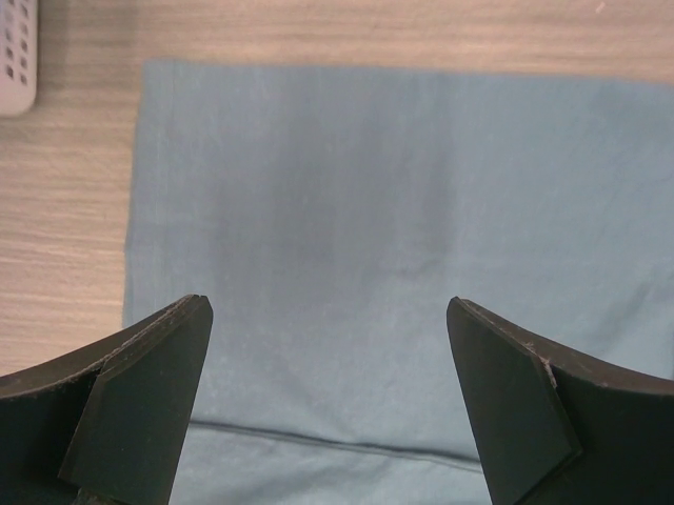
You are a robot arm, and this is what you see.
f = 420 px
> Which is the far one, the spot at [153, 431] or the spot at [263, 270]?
I'd go with the spot at [263, 270].
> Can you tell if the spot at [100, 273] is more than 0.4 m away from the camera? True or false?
False
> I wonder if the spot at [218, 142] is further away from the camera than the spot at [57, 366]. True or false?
True
